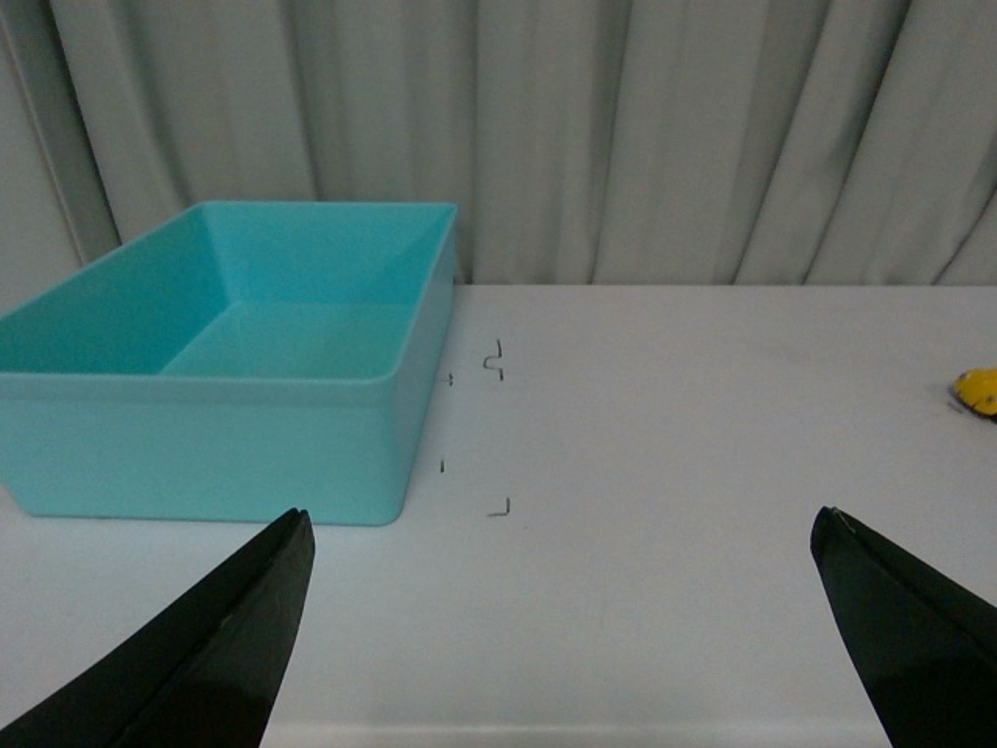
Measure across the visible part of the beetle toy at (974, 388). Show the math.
Physical span ≈ 3.4 cm
Edges: (974, 370), (974, 413)
Span in the image = 413 − 370 = 43 px
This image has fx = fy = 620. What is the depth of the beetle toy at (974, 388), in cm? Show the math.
Distance = focal length × physical span / span in the image = 620 × 3.4 / 43 = 49.0 cm
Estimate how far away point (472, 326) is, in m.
0.61
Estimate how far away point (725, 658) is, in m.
0.31
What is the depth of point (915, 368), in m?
0.54
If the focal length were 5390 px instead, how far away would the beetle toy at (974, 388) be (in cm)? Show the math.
Distance = focal length × physical span / span in the image = 5390 × 3.4 / 43 = 426.2 cm
